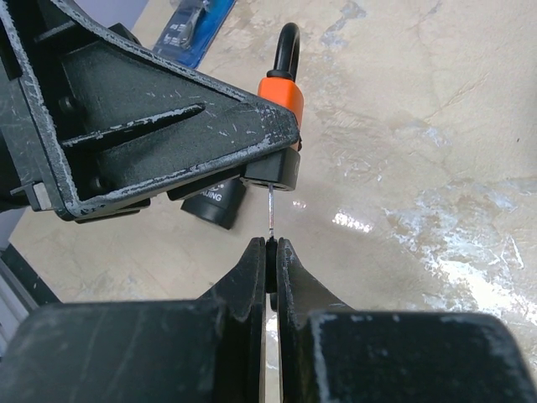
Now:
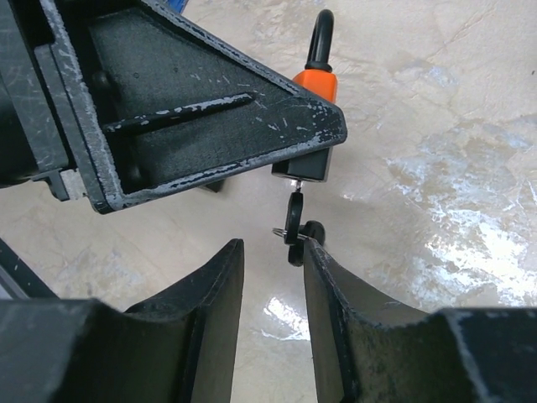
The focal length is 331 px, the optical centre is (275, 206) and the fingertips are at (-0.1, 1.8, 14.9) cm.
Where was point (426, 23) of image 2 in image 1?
[424, 86]
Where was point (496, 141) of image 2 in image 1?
[484, 200]
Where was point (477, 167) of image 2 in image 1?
[467, 223]
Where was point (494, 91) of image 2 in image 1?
[484, 153]
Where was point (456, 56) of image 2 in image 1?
[451, 119]
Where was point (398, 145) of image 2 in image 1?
[396, 197]
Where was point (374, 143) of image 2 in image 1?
[375, 193]
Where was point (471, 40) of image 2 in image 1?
[464, 106]
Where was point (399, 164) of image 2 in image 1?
[397, 214]
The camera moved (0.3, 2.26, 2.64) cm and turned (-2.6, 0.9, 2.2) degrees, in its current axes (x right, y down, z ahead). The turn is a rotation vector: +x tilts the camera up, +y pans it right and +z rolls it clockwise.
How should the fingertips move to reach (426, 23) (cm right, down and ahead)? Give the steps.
Match in image 1: (424, 86)
Lens distortion: small
With the camera's turn undone = (424, 86) rotated by (2.6, -0.9, -2.2) degrees = (415, 64)
Disparity in y = 64 - 23 = 41 px
Pixels from centre = 64 - 206 = -142 px
Depth = (focal length × move down - pixels from centre × move ahead) / disparity = (331 × 2.26 - (-142) × 2.64) / 41 = (748.06 - (-374.88)) / 41 = 1122.94 / 41 = 27.4 cm
Right of the camera ≈ 12.7 cm
Down from the camera ≈ -15.5 cm
From the fingertips = (right, down, depth) - fingertips = (12.7, -15.5, 27.4) - (-0.1, 1.8, 14.9) = (12.8, -17.3, 12.5) cm
If I closed now, would that point be between the fingertips? no
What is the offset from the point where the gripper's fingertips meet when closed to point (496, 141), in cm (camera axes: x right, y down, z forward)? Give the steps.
Match in image 1: (484, 200)
Lens distortion: small
With the camera's turn undone = (484, 200) rotated by (2.6, -0.9, -2.2) degrees = (477, 177)
Disparity in y = 177 - 141 = 36 px
Pixels from centre = 177 - 206 = -29 px
Depth = (focal length × move down - pixels from centre × move ahead) / disparity = (331 × 2.26 - (-29) × 2.64) / 36 = (748.06 - (-76.56)) / 36 = 824.62 / 36 = 22.9 cm
Right of the camera ≈ 15.5 cm
Down from the camera ≈ -4.6 cm
From the fingertips = (right, down, depth) - fingertips = (15.5, -4.6, 22.9) - (-0.1, 1.8, 14.9) = (15.6, -6.4, 8.0) cm
If I closed now, would that point be between the fingertips? no
